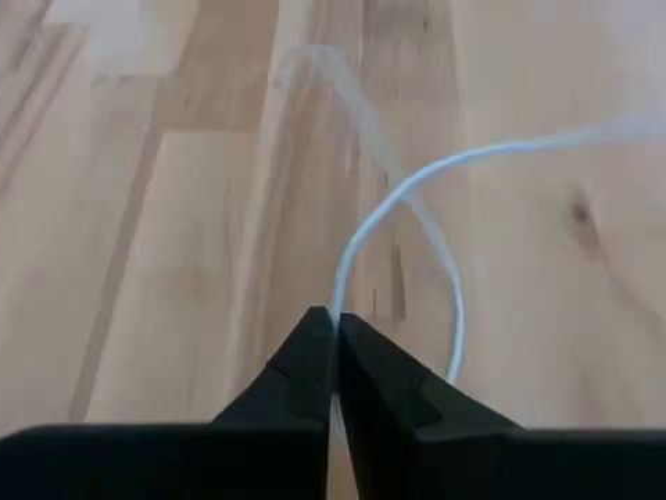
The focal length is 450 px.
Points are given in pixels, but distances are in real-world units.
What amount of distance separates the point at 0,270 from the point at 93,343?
54mm

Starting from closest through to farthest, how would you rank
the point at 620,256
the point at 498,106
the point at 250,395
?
1. the point at 250,395
2. the point at 620,256
3. the point at 498,106

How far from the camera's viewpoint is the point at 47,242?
0.171 m

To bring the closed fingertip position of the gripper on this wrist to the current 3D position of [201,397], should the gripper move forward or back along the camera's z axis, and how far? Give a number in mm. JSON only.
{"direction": "forward", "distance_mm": 35}

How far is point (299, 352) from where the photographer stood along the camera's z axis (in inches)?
3.15

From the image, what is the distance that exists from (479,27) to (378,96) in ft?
0.220

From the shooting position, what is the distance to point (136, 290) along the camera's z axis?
16.2cm

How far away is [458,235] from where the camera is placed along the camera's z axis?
0.173 m

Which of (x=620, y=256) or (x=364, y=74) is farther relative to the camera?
(x=364, y=74)

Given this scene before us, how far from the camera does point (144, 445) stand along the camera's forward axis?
33 millimetres

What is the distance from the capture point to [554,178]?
185mm

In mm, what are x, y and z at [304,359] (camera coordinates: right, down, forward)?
(-5, 19, 77)

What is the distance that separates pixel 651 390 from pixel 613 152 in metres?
0.094

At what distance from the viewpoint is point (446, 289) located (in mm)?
163

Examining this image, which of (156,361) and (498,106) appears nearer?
(156,361)

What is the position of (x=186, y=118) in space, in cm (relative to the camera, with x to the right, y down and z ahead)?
(-6.7, -6.0, 20.0)

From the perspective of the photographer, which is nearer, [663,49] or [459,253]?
[459,253]

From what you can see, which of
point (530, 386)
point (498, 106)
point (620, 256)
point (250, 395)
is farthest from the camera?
point (498, 106)

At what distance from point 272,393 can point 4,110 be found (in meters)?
0.223

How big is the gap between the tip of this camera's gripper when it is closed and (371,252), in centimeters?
6.4

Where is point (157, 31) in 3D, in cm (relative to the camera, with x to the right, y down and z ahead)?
(-9.2, -11.4, 22.7)

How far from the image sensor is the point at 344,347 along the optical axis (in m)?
0.088

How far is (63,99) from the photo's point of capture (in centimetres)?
20.6

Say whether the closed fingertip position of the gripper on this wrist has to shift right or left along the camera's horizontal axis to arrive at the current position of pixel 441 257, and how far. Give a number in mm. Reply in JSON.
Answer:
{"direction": "right", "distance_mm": 39}

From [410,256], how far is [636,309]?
0.077 metres

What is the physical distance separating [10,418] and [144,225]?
0.082 metres

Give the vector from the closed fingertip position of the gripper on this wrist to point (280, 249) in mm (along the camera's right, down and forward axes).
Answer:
(-21, -19, 60)
